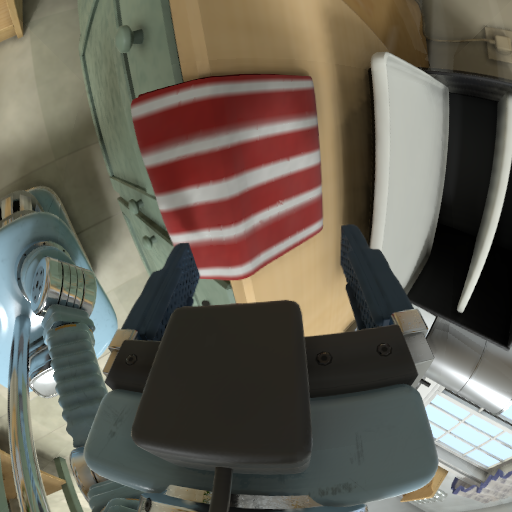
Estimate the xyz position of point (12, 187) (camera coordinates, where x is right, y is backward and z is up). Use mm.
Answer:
(-884, -584, 249)

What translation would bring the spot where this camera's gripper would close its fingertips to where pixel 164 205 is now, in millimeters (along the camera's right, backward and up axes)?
(-72, -13, 34)

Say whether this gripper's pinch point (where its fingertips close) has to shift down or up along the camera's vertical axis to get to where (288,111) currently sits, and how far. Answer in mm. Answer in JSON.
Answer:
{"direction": "up", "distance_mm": 110}

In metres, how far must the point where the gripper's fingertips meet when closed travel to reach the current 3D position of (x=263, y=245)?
0.050

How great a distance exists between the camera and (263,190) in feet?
0.619

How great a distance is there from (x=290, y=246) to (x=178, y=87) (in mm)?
160

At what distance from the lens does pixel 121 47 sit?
0.167 m

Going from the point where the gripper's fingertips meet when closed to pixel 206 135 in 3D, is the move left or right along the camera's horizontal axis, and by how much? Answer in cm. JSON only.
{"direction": "left", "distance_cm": 3.7}

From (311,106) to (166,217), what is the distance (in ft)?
0.491

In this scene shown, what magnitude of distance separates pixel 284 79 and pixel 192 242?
0.478 ft

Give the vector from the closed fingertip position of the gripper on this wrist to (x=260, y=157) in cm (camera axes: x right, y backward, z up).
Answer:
(-0.3, -1.8, 7.0)

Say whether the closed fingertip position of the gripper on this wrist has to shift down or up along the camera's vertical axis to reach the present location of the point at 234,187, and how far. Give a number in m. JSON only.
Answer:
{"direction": "up", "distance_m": 0.045}

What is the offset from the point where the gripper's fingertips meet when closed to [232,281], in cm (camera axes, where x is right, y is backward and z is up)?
(-2.9, -8.8, -2.7)

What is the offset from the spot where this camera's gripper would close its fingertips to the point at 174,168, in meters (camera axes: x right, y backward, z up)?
(-0.060, 0.003, 0.056)

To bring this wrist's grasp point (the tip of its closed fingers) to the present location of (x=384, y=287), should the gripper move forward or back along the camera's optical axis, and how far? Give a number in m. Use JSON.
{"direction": "back", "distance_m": 0.064}

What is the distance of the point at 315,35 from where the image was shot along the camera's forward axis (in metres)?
0.169

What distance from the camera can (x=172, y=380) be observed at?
41mm

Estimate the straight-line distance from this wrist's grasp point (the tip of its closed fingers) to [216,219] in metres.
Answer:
0.046

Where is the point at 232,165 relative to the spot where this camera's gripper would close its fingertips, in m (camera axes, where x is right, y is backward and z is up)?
(-0.022, -0.003, 0.058)

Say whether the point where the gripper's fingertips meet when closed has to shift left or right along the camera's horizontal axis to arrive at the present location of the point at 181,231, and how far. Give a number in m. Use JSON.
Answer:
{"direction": "left", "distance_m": 0.063}
